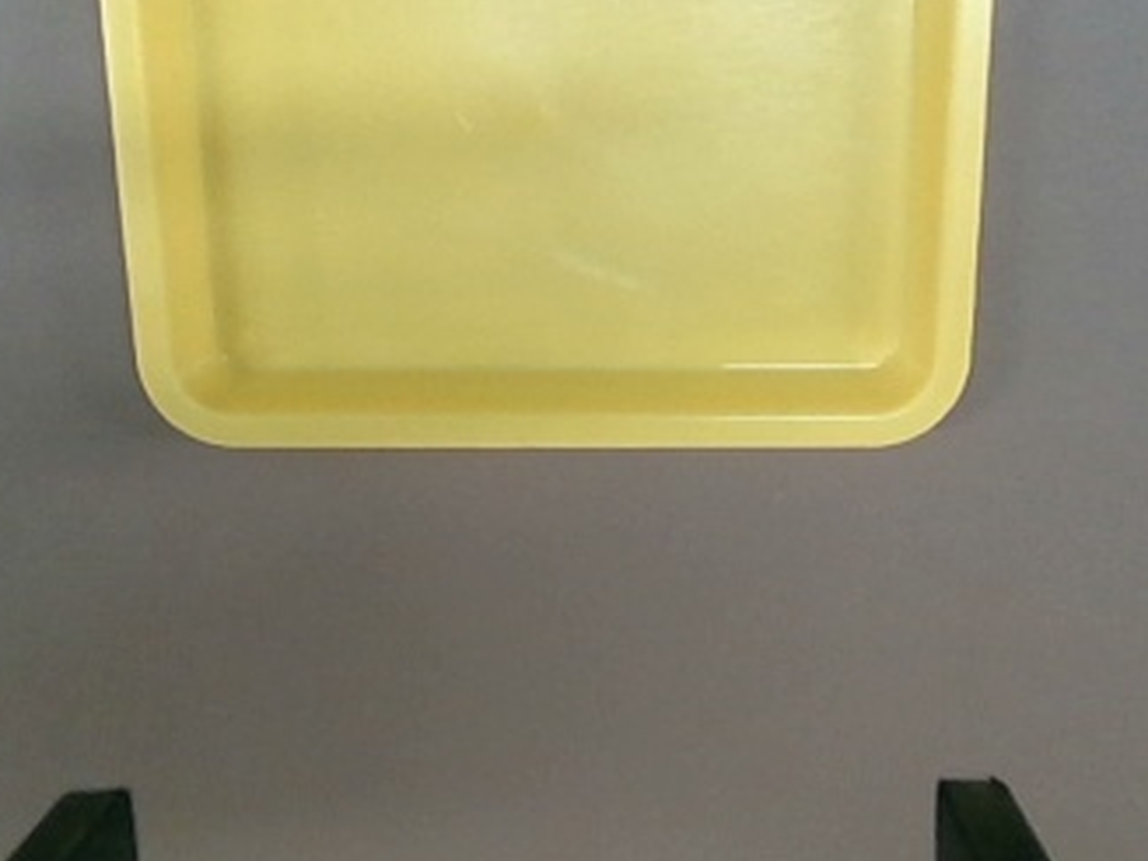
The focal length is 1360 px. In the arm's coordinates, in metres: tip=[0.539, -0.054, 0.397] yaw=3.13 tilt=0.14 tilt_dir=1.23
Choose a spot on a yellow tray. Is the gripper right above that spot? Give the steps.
Yellow tray: at (544, 78)
Spot straight below the gripper: (634, 219)
Gap right in the picture: about -0.035 m
Gap up in the picture: about 0.057 m
Picture right, in the arm's axes = (cos(yaw), sin(yaw)) = (cos(3.13), sin(3.13)) = (-1.000, 0.012)
Picture up, in the arm's axes = (-sin(yaw), cos(yaw)) = (-0.012, -1.000)
Move = gap right * picture right + gap up * picture up = -0.035 * (-1.000, 0.012) + 0.057 * (-0.012, -1.000) = (0.034, -0.057) m
Target = tip + move = (0.539, -0.054) + (0.034, -0.057) = (0.573, -0.111) m
Length of the move = sqrt(0.034^2 + (-0.057)^2) = 0.066 m
Lined up (within 0.02 m)? 0.066 >= 0.02, so no
